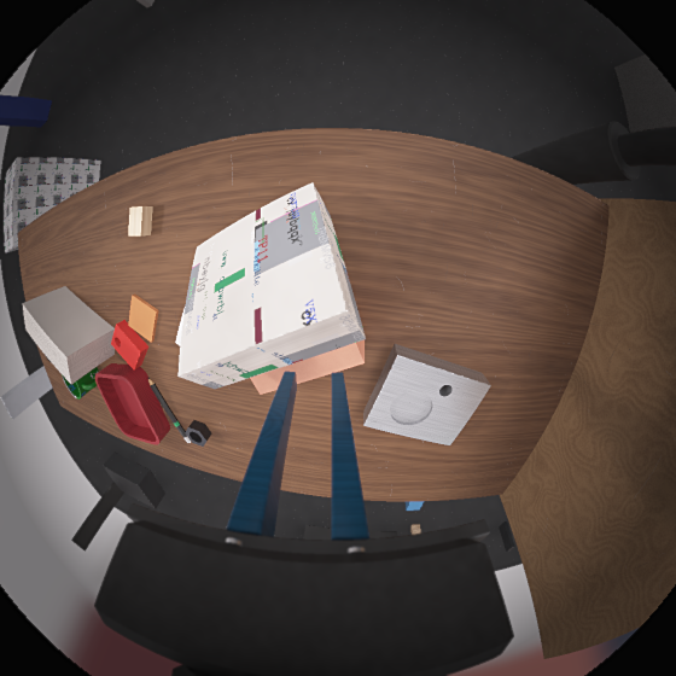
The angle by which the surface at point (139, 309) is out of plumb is 89°.
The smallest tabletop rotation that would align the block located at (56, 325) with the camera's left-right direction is 28°.
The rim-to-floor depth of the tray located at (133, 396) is 3.3 centimeters.
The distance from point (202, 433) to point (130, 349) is 17.5 centimeters.
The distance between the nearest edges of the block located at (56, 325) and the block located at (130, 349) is 1.2 centimeters.
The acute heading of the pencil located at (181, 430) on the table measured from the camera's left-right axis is 72°.
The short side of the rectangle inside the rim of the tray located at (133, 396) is 11.5 centimeters.
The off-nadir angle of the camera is 23°.
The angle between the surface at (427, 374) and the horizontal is 0°.
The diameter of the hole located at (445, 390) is 1.6 centimeters.
